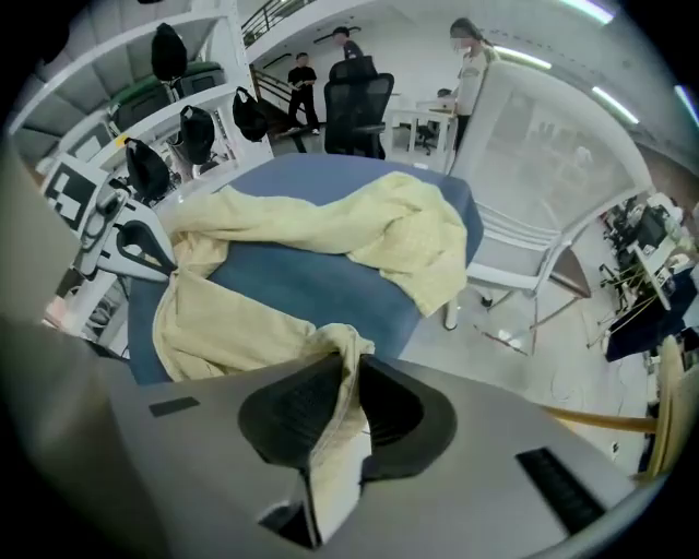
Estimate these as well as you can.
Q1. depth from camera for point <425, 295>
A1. 14.7 cm

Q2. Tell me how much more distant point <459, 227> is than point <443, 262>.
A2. 3.0 cm

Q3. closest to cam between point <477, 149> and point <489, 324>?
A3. point <477, 149>

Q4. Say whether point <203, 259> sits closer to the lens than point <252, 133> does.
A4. yes

